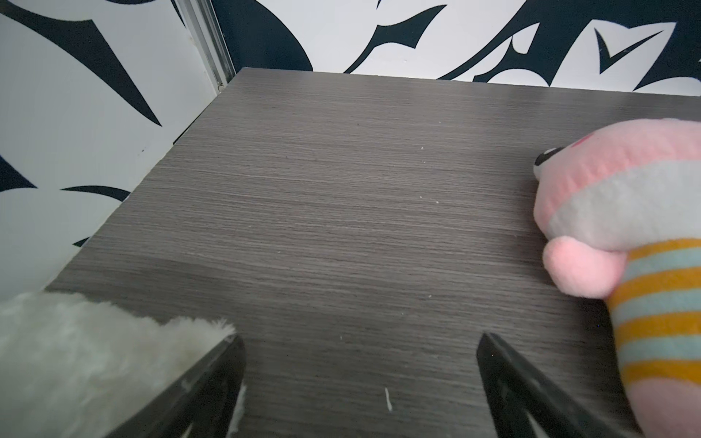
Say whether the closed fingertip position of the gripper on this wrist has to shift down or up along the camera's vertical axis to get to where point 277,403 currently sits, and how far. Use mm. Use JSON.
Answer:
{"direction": "down", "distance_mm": 42}

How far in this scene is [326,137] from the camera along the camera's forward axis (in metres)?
0.276

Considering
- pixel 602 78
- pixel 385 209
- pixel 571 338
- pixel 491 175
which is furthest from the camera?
pixel 602 78

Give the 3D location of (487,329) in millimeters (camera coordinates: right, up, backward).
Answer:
(80, -69, -150)

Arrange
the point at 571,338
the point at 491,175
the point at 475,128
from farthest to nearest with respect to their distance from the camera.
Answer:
the point at 475,128 > the point at 491,175 > the point at 571,338

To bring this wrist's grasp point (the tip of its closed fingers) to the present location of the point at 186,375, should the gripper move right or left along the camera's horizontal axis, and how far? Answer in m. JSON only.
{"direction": "left", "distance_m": 0.048}

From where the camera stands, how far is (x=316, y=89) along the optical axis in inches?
13.77

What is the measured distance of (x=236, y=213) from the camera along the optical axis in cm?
20.6

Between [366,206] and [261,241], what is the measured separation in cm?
8.9

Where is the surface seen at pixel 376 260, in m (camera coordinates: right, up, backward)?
(0.014, -0.034, -0.179)

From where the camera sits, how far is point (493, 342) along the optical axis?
8.8 cm

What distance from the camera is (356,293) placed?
16.4 cm

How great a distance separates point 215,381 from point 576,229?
0.191m

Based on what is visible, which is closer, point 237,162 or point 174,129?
point 237,162

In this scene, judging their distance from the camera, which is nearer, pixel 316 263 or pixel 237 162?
pixel 316 263

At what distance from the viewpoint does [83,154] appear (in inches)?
9.58

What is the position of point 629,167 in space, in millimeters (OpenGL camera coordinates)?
(144, 21, -129)

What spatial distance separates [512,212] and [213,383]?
0.222 metres

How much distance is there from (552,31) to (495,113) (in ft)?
0.432

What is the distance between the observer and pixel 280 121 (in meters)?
0.298

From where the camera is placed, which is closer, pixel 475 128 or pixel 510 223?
pixel 510 223

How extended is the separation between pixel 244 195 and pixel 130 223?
0.090 meters

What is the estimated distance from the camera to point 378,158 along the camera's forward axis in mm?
253

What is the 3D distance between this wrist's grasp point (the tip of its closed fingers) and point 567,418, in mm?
62

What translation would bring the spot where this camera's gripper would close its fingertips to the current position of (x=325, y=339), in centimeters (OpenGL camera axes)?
(-1.9, -2.2, -5.0)

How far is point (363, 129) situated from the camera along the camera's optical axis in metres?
0.287

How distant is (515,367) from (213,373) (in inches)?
3.67
